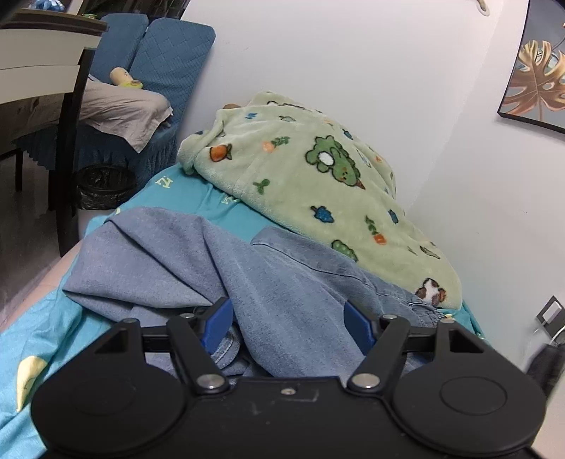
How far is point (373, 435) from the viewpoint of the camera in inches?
1.61

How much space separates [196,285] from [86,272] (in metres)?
0.129

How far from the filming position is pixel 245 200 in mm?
589

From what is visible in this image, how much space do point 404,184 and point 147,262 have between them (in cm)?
126.9

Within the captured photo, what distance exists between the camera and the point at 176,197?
20.44 inches

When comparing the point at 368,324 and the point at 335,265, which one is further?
the point at 335,265

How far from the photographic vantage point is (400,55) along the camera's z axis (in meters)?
0.910

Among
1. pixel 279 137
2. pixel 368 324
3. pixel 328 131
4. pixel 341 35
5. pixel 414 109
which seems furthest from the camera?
pixel 414 109

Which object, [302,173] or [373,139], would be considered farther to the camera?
[373,139]

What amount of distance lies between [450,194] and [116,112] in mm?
1344

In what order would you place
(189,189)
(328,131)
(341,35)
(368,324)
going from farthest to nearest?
(341,35) > (328,131) > (189,189) > (368,324)

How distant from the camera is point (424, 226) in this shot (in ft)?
3.751

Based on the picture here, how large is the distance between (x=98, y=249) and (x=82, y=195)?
0.540m

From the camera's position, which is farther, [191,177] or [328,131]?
[328,131]

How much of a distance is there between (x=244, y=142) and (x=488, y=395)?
66.6cm

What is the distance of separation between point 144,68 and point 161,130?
38.7 cm

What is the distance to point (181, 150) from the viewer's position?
573 millimetres

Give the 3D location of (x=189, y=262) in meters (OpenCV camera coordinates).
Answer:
(-0.098, 0.020, 0.248)

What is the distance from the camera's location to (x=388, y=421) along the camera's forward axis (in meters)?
0.045

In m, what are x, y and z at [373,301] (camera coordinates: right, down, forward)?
(0.144, 0.102, 0.427)

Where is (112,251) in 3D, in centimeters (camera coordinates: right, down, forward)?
(-19.4, 1.0, 24.2)

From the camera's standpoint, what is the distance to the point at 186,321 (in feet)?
0.312

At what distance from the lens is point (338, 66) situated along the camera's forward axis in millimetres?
956
